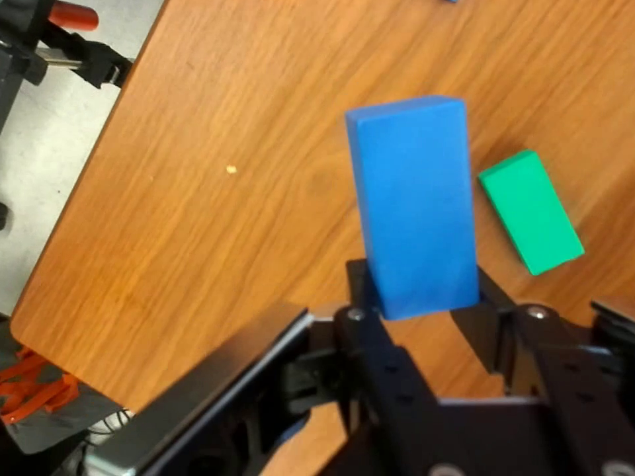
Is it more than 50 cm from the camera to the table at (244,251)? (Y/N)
N
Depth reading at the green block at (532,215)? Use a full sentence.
The distance from the camera to the green block at (532,215) is 23.8 cm.
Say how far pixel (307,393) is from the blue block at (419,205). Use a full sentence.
The direct distance between pixel (307,393) and the blue block at (419,205) works out to 5.9 cm.
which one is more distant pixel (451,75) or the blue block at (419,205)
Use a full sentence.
Between the blue block at (419,205) and pixel (451,75), the one that lies farther from the camera is pixel (451,75).
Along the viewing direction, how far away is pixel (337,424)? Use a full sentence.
The distance from the camera to pixel (337,424) is 31.9 cm.
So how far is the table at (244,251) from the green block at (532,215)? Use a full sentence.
The straight-line distance between the table at (244,251) and the green block at (532,215) is 16.0 cm.
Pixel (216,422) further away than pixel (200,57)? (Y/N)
N
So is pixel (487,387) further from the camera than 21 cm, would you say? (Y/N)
Y
